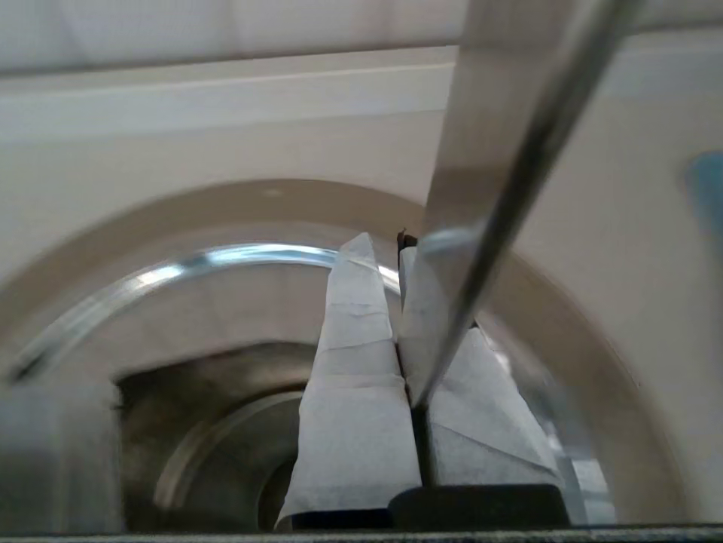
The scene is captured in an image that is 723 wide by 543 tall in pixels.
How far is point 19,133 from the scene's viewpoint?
0.24 metres

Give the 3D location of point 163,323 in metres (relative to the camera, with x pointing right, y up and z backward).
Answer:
(-0.084, -0.022, -0.204)

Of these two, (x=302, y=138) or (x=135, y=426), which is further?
(x=302, y=138)

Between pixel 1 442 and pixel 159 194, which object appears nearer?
pixel 1 442

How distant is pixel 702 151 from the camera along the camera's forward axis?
10.40 inches

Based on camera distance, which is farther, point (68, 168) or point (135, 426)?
point (68, 168)

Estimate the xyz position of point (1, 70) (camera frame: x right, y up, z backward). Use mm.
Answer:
(-183, 102, -241)

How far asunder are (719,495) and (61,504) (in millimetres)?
236

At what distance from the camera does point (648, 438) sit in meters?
0.19

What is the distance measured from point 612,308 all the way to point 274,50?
0.686 feet

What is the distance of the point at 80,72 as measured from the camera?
24.8 centimetres

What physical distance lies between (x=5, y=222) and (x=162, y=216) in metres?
0.08

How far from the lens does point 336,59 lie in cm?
24.7

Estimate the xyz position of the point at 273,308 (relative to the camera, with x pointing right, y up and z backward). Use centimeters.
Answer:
(-3.8, -1.6, -20.8)

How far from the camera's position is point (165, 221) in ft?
0.73

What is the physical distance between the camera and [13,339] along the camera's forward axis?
0.20 meters

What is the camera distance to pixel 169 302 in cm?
20.8

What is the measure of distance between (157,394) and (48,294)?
6.8cm

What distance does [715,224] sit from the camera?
24.3cm

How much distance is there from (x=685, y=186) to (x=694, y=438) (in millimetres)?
131

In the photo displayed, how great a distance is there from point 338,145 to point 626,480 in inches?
7.69
